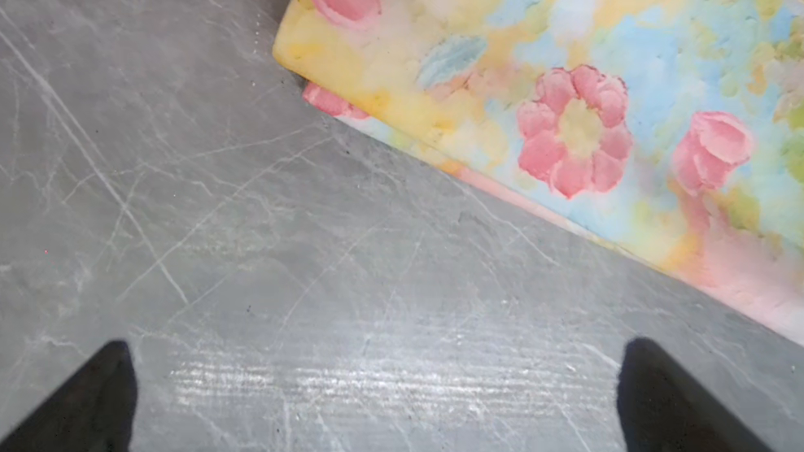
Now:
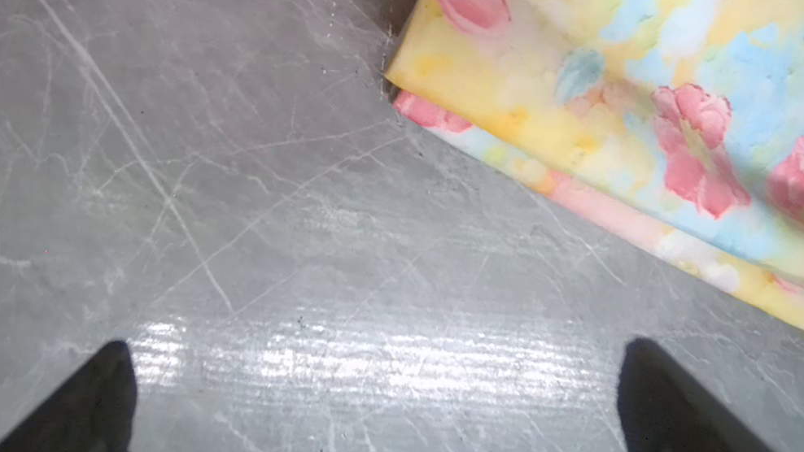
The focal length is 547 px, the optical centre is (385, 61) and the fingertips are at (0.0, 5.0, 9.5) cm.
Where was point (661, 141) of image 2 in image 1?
[521, 125]
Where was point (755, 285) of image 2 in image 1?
[676, 260]
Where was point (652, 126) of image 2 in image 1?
[517, 110]
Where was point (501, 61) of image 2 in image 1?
[366, 50]
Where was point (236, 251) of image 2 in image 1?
[187, 249]
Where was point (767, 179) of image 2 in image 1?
[673, 156]
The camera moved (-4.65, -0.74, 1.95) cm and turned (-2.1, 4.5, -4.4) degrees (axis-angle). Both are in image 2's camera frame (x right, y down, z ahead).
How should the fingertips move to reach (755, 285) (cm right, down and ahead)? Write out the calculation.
Same point in image 1: (676, 260)
Lens distortion: small
Without the rotation = (676, 260) rotated by (2.1, -4.5, 4.4) degrees = (605, 250)
Shift in x = 605 - 755 = -150 px
Pixels from centre = 605 - 385 = 220 px
Depth = (focal length * move right - pixels from centre * move ahead) / shift = (547 * (-4.65) - 220 * 1.95) / (-150) = (-2543.55 - 429) / (-150) = -2972.55 / (-150) = 19.8 cm
Right of the camera ~ 13.5 cm
Down from the camera ~ 7.6 cm
Offset = (right, down, depth) - fingertips = (13.5, 7.6, 19.8) - (0.0, 5.0, 9.5) = (13.5, 2.6, 10.3) cm
Is that point where the fingertips would close? no
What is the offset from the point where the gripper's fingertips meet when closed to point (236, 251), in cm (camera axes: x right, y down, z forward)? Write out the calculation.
Same point in image 1: (187, 249)
Lens distortion: small
Without the rotation = (187, 249) rotated by (2.1, -4.5, 4.4) degrees = (126, 215)
Shift in x = 126 - 236 = -110 px
Pixels from centre = 126 - 385 = -259 px
Depth = (focal length * move right - pixels from centre * move ahead) / shift = (547 * (-4.65) - (-259) * 1.95) / (-110) = (-2543.55 - (-505.05)) / (-110) = -2038.5 / (-110) = 18.5 cm
Right of the camera ~ -5.0 cm
Down from the camera ~ 6.0 cm
Offset = (right, down, depth) - fingertips = (-5.0, 6.0, 18.5) - (0.0, 5.0, 9.5) = (-5.0, 1.0, 9.0) cm
Is that point where the fingertips would close? no
